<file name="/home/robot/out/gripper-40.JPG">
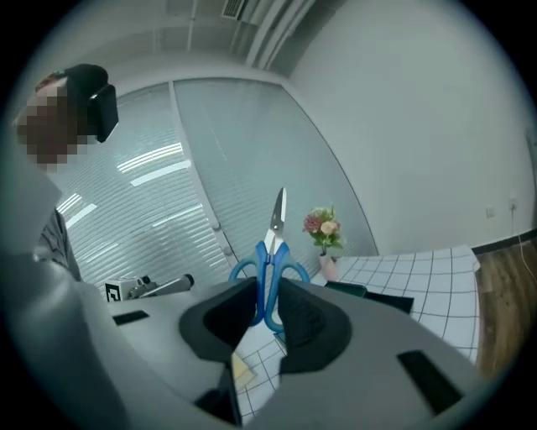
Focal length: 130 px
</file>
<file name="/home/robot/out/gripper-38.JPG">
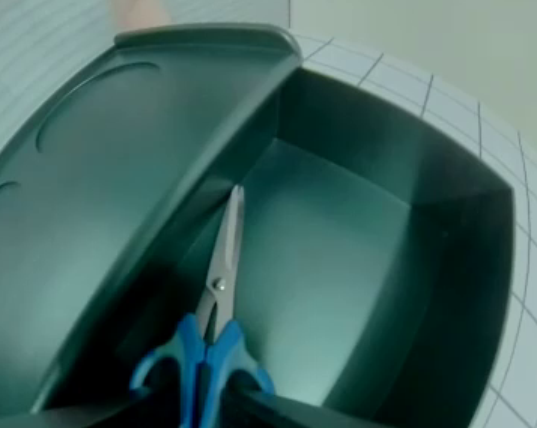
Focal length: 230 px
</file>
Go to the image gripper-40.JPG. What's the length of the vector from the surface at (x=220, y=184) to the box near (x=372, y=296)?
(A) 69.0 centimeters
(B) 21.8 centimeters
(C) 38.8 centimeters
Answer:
A
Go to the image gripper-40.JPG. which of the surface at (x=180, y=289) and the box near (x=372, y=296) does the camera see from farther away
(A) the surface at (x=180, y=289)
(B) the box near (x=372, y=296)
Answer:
B
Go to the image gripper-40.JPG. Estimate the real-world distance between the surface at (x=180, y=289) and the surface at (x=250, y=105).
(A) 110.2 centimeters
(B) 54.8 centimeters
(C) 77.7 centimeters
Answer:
A
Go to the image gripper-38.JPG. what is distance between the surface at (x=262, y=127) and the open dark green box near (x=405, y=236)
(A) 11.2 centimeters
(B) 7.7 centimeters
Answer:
A
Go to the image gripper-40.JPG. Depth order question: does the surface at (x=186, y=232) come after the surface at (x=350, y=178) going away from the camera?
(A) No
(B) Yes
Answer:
A
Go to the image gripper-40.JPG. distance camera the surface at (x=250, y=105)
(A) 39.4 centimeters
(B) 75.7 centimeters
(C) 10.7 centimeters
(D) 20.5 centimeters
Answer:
B
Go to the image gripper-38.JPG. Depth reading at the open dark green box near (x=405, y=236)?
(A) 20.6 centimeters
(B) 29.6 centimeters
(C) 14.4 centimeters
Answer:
C
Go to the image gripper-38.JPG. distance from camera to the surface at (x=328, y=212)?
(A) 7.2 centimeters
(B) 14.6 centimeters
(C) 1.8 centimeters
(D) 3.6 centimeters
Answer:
B
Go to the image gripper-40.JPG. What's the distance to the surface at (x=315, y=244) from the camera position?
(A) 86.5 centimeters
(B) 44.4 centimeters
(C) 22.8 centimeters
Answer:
B
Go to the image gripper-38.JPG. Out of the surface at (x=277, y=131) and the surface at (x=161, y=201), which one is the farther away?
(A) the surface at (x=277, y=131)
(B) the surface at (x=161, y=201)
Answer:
A
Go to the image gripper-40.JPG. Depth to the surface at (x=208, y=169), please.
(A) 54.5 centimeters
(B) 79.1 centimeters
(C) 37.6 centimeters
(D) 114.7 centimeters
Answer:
A
